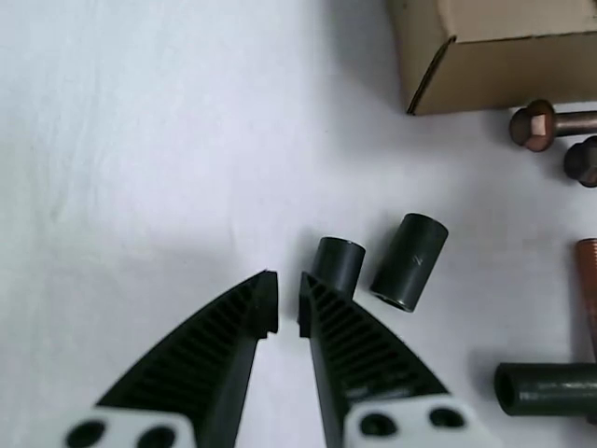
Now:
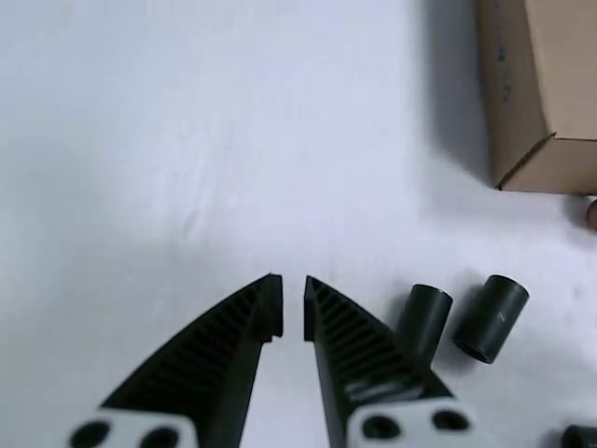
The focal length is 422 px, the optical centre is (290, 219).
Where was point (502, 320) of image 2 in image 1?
[419, 264]
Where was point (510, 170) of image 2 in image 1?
[417, 90]
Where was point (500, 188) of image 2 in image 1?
[412, 112]
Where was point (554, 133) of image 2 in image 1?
[454, 37]
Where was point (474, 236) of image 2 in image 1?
[387, 172]
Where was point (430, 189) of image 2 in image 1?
[335, 124]
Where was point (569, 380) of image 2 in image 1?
[499, 314]
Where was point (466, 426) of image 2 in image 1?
on the gripper
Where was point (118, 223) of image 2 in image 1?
out of view
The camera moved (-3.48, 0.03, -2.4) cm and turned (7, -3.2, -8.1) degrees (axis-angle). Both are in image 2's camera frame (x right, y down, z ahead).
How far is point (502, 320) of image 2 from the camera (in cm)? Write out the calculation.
Match in image 1: (419, 264)
Lens distortion: small
With the camera's turn undone = (419, 264) rotated by (-7, 3.2, 8.1) degrees = (437, 339)
Disparity in x = 437 - 502 = -65 px
Pixels from centre = 437 - 290 = 147 px
Depth = (focal length * move right - pixels from centre * move ahead) / disparity = (422 * (-3.48) - 147 * (-2.4)) / (-65) = (-1468.56 - (-352.8)) / (-65) = -1115.76 / (-65) = 17.2 cm
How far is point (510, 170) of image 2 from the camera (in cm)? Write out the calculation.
Match in image 1: (417, 90)
Lens distortion: small
With the camera's turn undone = (417, 90) rotated by (-7, 3.2, 8.1) degrees = (453, 163)
Disparity in x = 453 - 510 = -57 px
Pixels from centre = 453 - 290 = 163 px
Depth = (focal length * move right - pixels from centre * move ahead) / disparity = (422 * (-3.48) - 163 * (-2.4)) / (-57) = (-1468.56 - (-391.2)) / (-57) = -1077.36 / (-57) = 18.9 cm
